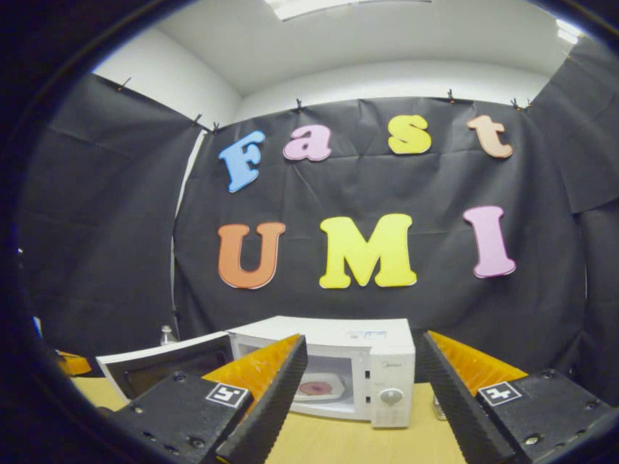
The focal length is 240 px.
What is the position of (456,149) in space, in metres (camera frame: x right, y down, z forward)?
(0.532, -0.369, 0.693)

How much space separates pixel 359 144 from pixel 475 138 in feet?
1.57

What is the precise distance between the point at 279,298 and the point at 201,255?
39.6cm

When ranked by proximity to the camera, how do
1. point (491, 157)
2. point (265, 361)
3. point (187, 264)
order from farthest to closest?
point (187, 264) > point (491, 157) > point (265, 361)

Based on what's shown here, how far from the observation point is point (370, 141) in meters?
0.84

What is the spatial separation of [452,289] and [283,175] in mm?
782

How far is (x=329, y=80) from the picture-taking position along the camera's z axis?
121.7 cm

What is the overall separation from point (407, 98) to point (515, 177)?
62.4 centimetres

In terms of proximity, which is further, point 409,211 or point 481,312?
point 409,211

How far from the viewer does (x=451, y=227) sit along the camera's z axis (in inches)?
25.28

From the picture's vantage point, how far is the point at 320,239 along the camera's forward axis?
81.2 centimetres

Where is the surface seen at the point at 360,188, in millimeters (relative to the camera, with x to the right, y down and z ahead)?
(176, -178, 802)

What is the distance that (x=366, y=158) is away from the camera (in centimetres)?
82.5

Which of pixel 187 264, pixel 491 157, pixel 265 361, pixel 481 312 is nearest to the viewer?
pixel 265 361

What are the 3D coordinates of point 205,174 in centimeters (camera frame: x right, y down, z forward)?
(-51.3, -31.2, 101.4)

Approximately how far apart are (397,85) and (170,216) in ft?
4.66

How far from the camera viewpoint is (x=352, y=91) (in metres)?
1.11

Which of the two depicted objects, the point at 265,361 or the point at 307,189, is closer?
the point at 265,361

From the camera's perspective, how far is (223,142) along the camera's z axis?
41.34 inches

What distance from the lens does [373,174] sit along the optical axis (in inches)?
31.36

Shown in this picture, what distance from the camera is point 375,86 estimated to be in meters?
1.07

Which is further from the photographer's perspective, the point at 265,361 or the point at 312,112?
the point at 312,112

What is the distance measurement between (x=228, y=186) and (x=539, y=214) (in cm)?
123.8
